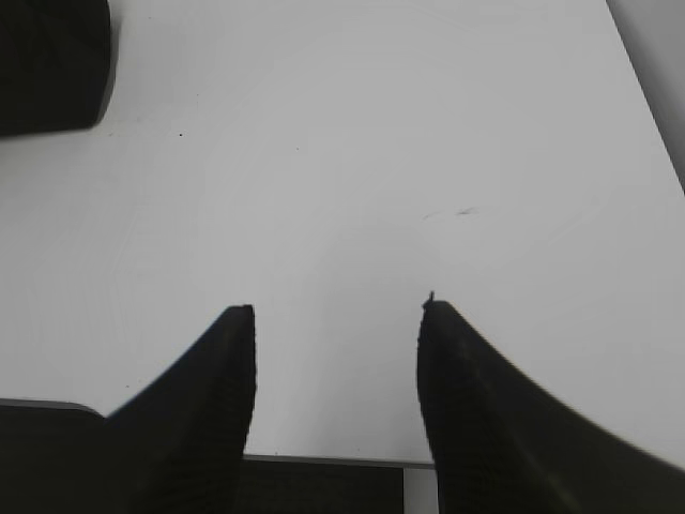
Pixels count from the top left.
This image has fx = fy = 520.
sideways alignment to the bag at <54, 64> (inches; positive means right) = -6.2
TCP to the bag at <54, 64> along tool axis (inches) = 8.5
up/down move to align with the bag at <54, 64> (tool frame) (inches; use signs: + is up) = 1.5
